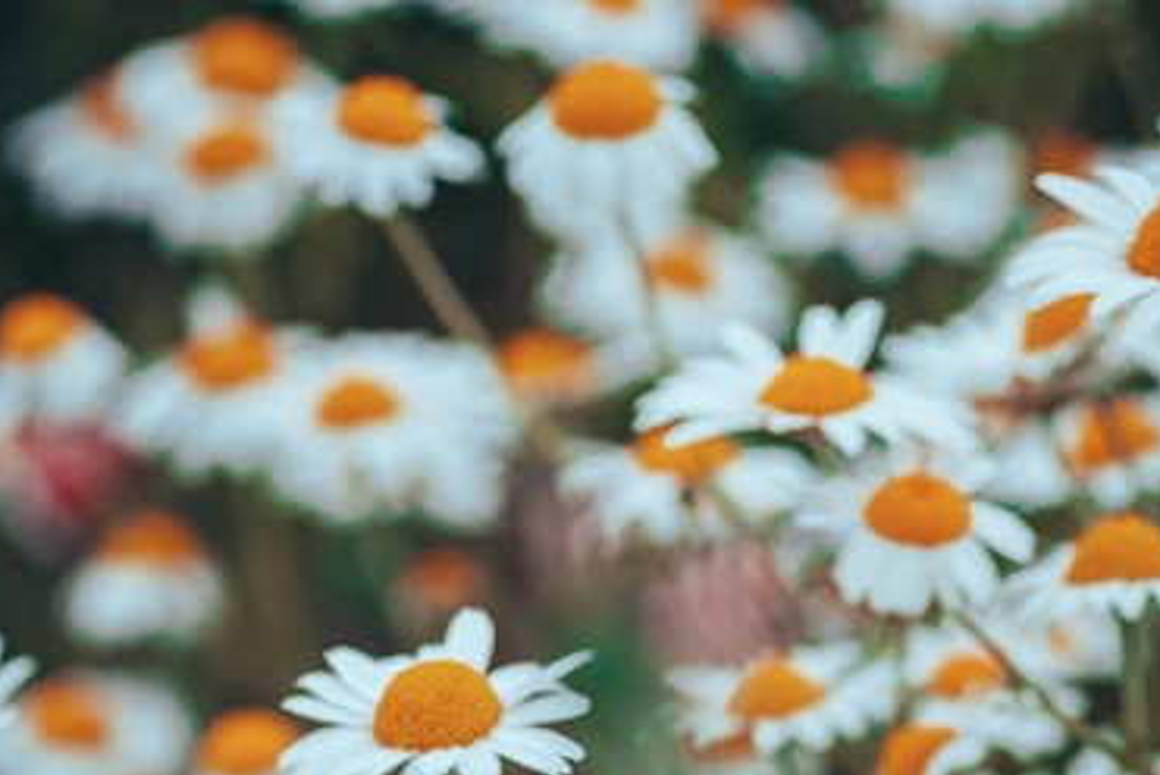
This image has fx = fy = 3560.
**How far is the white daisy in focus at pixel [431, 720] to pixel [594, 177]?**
Around 13.6cm.

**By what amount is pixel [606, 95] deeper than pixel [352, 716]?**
Around 10.5cm.

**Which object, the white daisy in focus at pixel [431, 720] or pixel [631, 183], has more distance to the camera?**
Pixel [631, 183].

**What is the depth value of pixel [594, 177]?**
Around 50.7cm.

